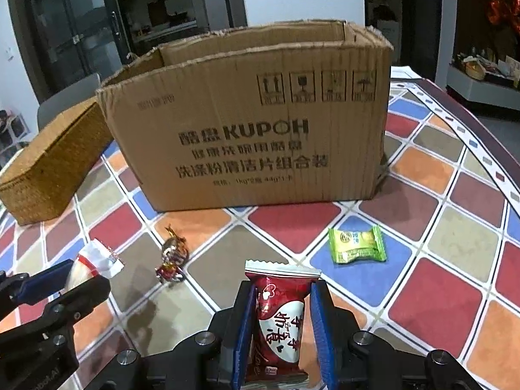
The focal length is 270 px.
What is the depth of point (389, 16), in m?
2.469
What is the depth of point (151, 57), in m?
0.239
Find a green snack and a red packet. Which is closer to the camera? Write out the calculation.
Green snack: at (357, 245), depth ≈ 20.4 cm
Red packet: at (279, 325), depth ≈ 10.2 cm
Depths: 10.2 < 20.4
Closer to the camera: red packet
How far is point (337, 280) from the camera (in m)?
0.199
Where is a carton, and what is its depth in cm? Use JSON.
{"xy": [244, 136], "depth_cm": 19.5}
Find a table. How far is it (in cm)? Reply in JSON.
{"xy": [434, 308], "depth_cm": 17.0}
